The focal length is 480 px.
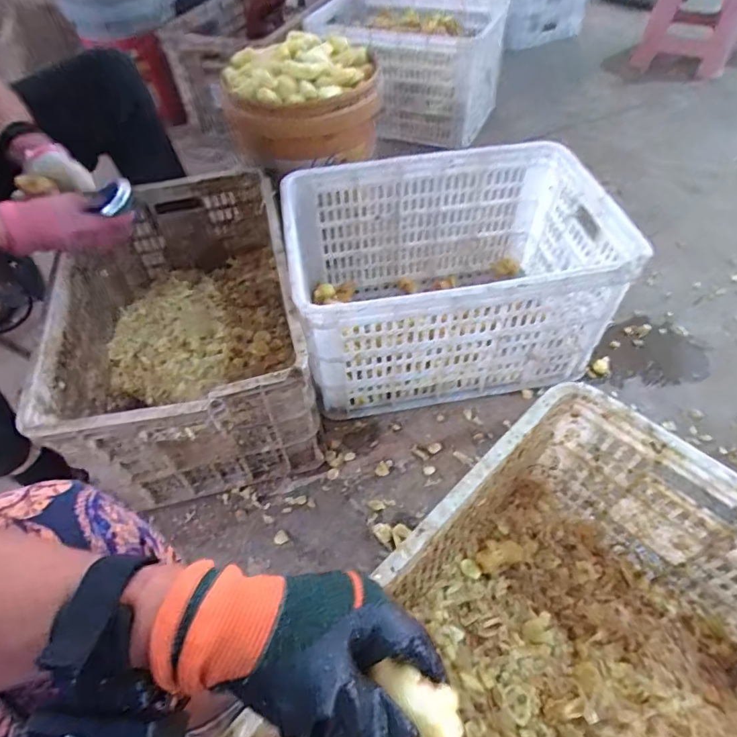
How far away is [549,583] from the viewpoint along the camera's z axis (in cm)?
63.1

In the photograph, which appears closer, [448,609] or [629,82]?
[448,609]

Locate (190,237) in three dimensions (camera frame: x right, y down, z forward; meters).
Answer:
(-0.350, -0.257, 0.944)

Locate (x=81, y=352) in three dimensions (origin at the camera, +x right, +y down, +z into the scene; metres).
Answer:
(-0.432, -0.024, 0.723)

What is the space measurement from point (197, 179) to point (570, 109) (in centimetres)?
130.8

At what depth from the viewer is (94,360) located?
754 mm

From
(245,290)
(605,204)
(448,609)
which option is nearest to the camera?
(448,609)

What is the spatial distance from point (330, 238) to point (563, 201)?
445mm

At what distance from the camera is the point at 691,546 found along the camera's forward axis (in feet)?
1.844

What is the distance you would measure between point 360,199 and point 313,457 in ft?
1.595

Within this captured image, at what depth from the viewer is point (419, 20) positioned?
1.477 metres

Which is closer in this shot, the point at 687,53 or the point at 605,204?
the point at 605,204

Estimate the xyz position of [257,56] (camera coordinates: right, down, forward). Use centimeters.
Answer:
(-22.3, -62.5, 96.2)

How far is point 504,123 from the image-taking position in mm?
1572

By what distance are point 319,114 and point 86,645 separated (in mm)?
862

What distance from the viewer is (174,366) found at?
32.28 inches

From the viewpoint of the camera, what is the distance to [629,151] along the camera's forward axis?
1.411 metres

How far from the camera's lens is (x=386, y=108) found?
138.1 centimetres

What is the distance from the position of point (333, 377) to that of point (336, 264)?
0.342m

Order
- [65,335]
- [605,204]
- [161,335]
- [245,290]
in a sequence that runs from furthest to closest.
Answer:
[245,290], [161,335], [605,204], [65,335]

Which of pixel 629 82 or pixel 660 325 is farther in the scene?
pixel 629 82

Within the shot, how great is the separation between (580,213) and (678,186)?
26.53 inches

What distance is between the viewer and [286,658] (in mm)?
210
